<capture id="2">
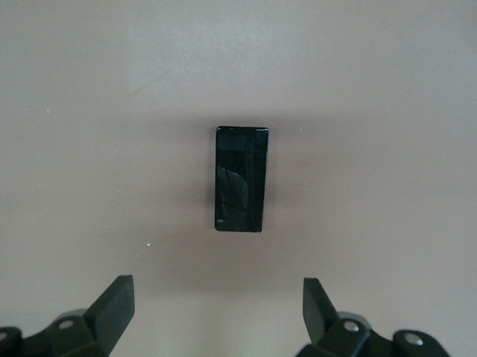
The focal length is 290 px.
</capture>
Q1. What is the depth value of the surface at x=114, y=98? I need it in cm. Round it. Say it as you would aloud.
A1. Thirty-eight centimetres

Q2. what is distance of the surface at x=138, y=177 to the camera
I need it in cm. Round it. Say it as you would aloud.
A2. Forty-one centimetres

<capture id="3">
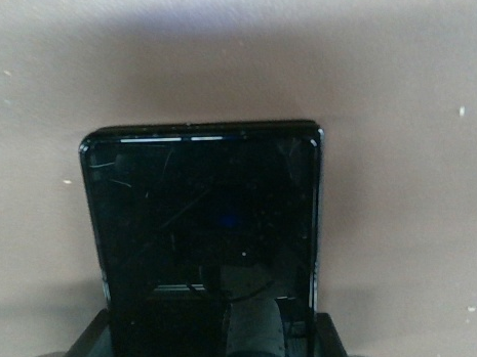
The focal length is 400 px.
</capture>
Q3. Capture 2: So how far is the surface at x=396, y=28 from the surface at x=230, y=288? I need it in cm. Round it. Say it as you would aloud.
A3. Forty-four centimetres

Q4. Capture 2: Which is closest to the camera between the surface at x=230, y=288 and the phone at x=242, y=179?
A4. The phone at x=242, y=179

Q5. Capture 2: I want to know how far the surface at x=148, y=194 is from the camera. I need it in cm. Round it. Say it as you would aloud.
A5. Forty-two centimetres

